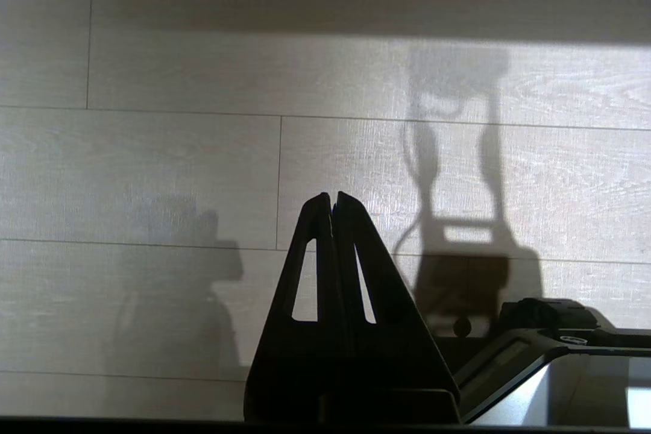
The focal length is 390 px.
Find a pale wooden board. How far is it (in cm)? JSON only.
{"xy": [29, 173], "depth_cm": 57.4}
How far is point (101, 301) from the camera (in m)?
0.576
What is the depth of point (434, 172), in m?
0.568
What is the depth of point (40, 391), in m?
0.582
